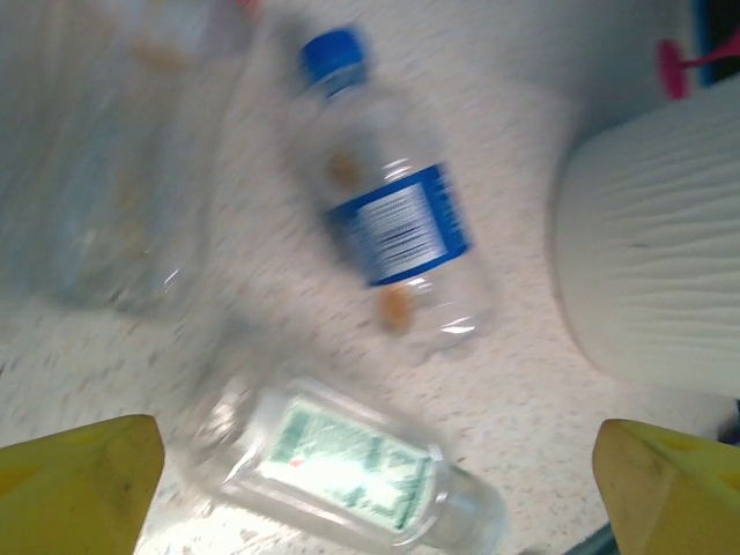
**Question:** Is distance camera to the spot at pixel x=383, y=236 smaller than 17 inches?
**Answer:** Yes

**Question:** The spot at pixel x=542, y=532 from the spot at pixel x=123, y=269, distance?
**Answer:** Between the spot at pixel x=542, y=532 and the spot at pixel x=123, y=269, the distance is 12.4 inches.

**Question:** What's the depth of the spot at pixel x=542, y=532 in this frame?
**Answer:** The depth of the spot at pixel x=542, y=532 is 12.3 inches.

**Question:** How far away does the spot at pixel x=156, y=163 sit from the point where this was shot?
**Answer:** The spot at pixel x=156, y=163 is at a depth of 7.4 inches.

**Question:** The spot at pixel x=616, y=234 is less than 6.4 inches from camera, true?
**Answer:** No

